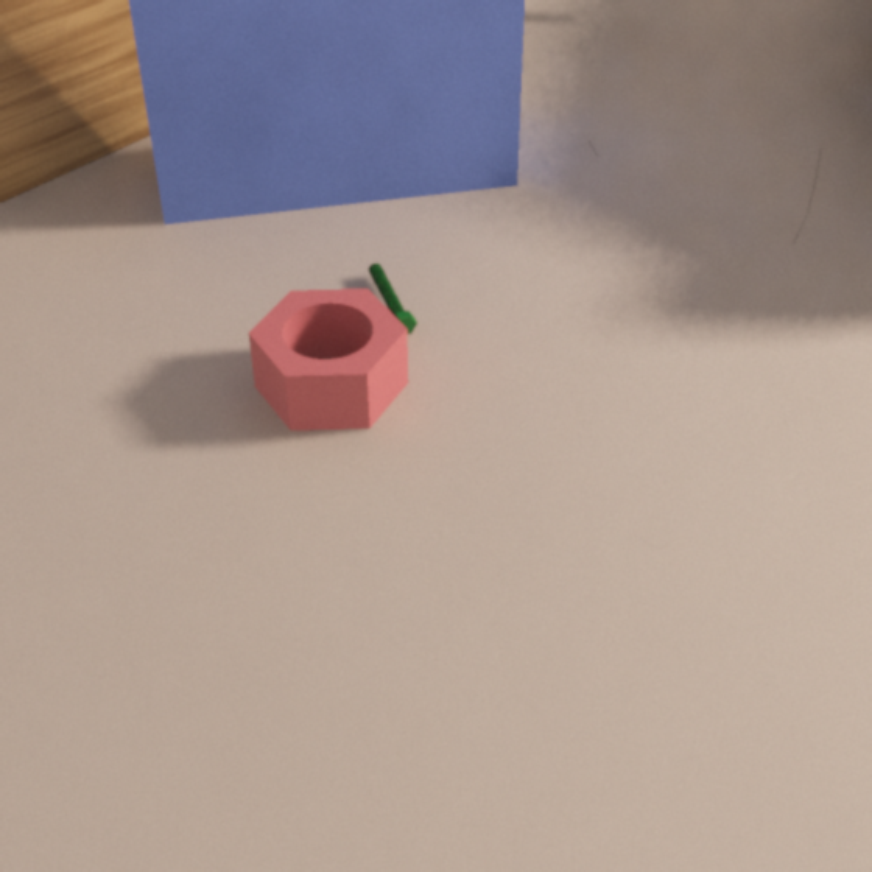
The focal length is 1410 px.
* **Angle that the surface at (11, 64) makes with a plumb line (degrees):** 0°
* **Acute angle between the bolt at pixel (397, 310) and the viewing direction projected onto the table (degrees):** 19°
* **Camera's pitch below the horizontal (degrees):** 43°
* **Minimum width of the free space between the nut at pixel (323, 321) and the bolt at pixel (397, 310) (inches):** 0.2 inches
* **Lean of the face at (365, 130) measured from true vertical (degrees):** 0°
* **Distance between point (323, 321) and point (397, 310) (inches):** 0.7 inches
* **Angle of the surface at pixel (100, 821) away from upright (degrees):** 90°
